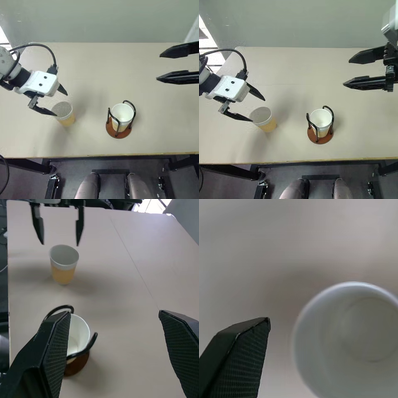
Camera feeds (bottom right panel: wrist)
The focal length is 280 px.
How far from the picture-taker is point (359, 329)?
7.94 inches

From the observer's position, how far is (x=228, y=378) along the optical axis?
6.9cm

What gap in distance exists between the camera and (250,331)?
8.5cm

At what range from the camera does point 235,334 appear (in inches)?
3.04

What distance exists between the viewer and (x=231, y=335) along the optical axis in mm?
78

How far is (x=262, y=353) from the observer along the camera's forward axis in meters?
0.099

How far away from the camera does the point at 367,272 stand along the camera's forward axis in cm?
21.8
